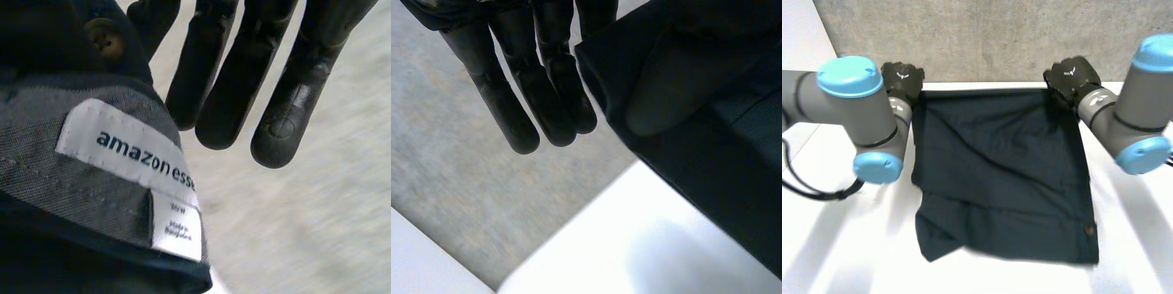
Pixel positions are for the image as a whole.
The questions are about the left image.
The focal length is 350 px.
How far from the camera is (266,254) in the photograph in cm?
55.1

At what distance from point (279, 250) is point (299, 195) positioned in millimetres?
92

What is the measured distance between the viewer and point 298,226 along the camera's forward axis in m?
0.537

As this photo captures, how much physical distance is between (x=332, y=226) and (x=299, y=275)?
0.091m

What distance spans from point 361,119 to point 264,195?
177 millimetres

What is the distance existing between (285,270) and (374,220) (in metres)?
0.147

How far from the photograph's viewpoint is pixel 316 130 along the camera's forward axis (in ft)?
1.749

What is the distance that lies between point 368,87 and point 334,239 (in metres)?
0.223

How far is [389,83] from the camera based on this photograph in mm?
503

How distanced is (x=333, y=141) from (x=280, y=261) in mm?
199

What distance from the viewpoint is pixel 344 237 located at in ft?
1.692

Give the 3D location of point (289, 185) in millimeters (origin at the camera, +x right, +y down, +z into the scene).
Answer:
(143, 60, 543)

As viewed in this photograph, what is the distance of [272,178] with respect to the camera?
552mm

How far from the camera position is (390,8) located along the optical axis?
50.4 cm

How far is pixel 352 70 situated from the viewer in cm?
51.9

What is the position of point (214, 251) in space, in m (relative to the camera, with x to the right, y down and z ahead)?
(0.032, 0.174, 0.578)

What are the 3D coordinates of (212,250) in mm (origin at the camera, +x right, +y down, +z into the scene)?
(27, 173, 580)

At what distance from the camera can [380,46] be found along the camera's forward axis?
50.7 cm
